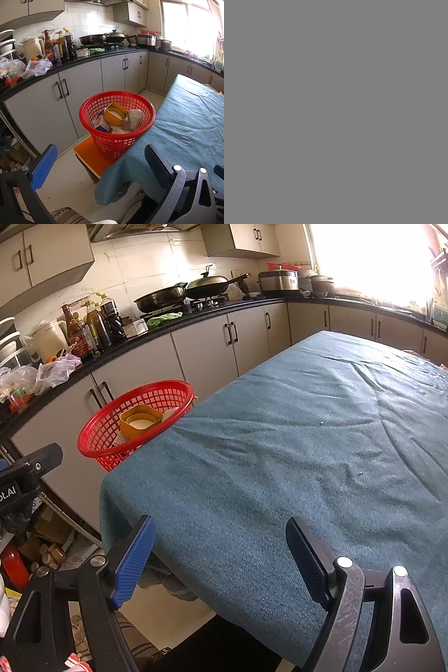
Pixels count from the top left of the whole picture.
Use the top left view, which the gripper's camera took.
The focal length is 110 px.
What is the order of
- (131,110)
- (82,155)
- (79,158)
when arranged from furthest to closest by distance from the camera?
(79,158)
(82,155)
(131,110)

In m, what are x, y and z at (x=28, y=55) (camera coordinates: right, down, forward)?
(-0.623, -0.448, 0.533)

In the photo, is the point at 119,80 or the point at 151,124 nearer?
the point at 151,124

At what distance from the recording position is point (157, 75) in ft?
5.309

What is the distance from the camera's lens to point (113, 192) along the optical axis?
194mm

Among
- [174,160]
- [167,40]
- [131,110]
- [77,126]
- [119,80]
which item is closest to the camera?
[174,160]

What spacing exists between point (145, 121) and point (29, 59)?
2.881 feet

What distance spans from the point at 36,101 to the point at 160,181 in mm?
687

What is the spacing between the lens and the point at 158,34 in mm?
1555

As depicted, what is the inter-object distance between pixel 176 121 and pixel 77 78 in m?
0.683

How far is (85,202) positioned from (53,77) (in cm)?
92.9

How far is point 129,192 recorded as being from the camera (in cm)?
65.0

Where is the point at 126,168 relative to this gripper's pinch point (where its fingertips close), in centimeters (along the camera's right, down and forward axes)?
(4.4, 7.0, 5.5)

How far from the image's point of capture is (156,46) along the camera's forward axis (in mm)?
1622

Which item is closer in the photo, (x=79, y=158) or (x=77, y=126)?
(x=79, y=158)

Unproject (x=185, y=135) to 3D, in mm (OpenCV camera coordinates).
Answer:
(182, 54, 210)

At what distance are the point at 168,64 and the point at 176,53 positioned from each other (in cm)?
50.5

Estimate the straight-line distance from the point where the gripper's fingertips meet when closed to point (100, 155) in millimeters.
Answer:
261

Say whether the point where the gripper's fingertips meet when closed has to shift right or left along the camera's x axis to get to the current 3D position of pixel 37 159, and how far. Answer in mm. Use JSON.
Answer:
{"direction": "left", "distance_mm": 50}

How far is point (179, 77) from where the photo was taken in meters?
0.533

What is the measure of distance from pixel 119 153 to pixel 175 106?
22.9 cm

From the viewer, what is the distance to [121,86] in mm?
1233

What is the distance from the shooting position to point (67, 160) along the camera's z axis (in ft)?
2.811

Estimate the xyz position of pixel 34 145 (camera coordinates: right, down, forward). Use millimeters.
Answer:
(-570, 249, 601)

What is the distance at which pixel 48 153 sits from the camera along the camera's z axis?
0.266 feet

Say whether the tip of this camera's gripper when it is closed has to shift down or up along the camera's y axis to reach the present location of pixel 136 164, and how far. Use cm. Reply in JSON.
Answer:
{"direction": "down", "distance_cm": 5.5}

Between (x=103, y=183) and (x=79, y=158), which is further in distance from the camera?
(x=79, y=158)
